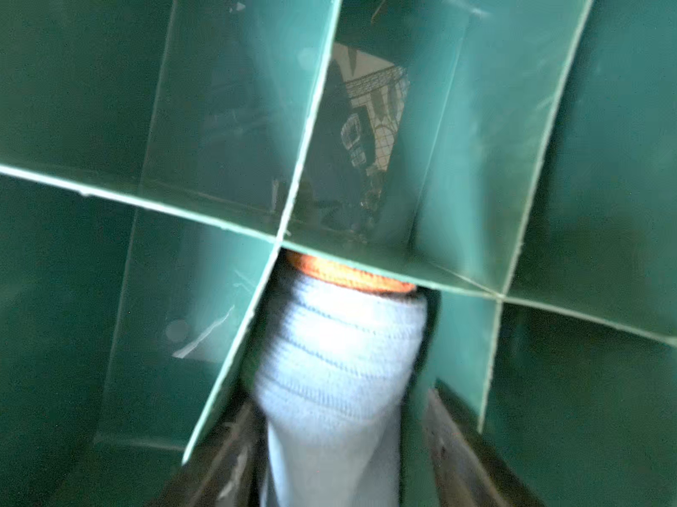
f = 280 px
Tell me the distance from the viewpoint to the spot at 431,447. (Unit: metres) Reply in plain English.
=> The range from the camera to the spot at 431,447 is 0.09 m.
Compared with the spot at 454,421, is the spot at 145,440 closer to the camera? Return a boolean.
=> False
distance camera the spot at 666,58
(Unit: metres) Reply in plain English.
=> From the lens, the spot at 666,58 is about 0.09 m away.
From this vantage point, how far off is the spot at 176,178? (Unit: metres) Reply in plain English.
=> The picture puts the spot at 176,178 at a depth of 0.12 m.
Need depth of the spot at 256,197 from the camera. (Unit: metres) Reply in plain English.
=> The distance from the camera to the spot at 256,197 is 0.13 m.
